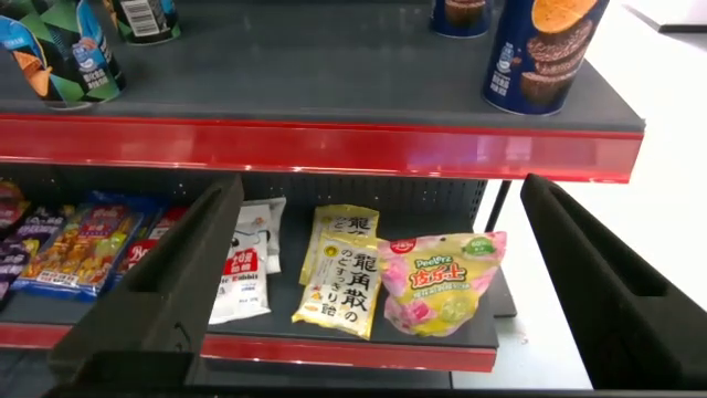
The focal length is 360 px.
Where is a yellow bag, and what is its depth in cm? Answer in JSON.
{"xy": [337, 305], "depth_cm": 61.1}
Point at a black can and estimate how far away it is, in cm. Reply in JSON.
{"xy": [546, 27], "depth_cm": 23.5}
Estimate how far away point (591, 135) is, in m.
0.271
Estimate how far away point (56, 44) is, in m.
0.254
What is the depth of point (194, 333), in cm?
8.8
